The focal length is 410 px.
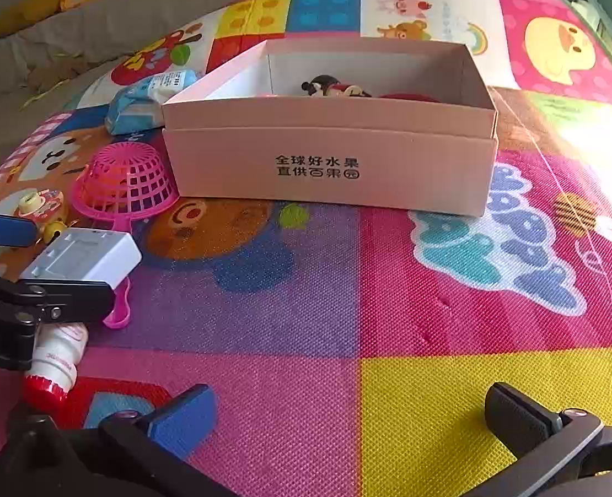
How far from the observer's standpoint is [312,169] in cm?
23.9

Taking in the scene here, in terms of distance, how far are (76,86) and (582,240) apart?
1.363m

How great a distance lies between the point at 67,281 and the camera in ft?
0.523

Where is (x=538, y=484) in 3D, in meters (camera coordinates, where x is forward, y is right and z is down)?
(0.055, 0.040, 0.041)

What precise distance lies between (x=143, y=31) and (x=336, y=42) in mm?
1211

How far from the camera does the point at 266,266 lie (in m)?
0.214

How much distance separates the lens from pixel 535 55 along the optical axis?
1.507ft

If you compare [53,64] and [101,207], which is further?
[53,64]

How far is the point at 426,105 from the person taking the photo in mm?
199

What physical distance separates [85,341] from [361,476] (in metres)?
0.138

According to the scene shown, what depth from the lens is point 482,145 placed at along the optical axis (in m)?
0.200

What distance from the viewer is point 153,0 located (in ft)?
3.851

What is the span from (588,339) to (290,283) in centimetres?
14.7

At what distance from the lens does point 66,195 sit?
31.5cm

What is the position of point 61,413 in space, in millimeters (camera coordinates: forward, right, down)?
(151, -113, 70)

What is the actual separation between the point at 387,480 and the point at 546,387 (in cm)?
7.7

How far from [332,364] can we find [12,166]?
461mm

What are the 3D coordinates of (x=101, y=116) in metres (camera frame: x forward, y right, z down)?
(0.472, -0.270, -0.177)

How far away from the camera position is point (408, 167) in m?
0.221

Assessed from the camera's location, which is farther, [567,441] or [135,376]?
[135,376]

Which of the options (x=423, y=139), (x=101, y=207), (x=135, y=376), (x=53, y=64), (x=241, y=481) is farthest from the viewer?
(x=53, y=64)

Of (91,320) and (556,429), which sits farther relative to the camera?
(91,320)

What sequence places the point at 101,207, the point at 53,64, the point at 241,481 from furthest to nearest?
the point at 53,64, the point at 101,207, the point at 241,481
